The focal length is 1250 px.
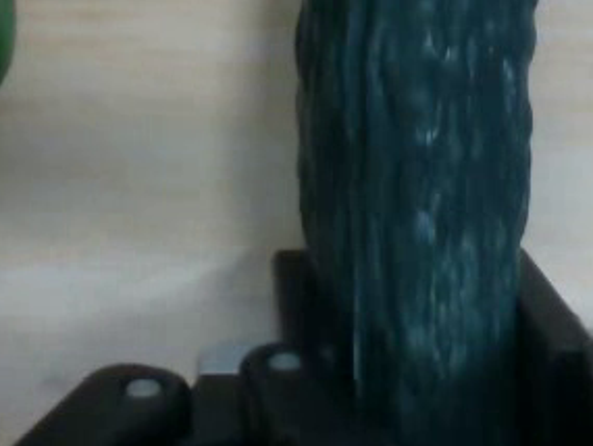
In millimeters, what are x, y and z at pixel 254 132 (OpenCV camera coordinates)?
(-7, -15, 202)

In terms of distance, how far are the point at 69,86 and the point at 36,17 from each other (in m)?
0.013

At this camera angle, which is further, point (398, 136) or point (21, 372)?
point (21, 372)

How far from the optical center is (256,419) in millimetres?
143

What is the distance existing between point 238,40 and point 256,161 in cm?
2.0

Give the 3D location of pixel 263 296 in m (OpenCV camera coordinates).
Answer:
(-0.005, 0.012, 0.200)

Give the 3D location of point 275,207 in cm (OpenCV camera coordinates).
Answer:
(-0.3, -0.2, 20.1)

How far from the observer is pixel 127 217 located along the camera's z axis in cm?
20.0

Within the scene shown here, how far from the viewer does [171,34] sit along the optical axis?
0.202 metres

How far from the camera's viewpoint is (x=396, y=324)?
165 mm

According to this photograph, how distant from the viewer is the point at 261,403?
0.463ft

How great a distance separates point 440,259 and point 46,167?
2.73 inches

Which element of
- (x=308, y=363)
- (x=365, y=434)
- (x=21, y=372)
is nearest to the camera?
(x=365, y=434)

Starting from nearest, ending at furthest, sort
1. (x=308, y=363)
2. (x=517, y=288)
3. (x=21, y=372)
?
(x=308, y=363)
(x=517, y=288)
(x=21, y=372)

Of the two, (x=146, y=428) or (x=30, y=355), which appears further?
(x=30, y=355)

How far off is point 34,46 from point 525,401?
0.311ft

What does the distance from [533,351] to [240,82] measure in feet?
0.218

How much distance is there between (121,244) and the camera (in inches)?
7.85

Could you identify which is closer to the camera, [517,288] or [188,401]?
[188,401]

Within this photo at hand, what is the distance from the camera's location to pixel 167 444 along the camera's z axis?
142 millimetres

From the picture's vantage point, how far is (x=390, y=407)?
0.165 m

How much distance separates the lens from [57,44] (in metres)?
0.201
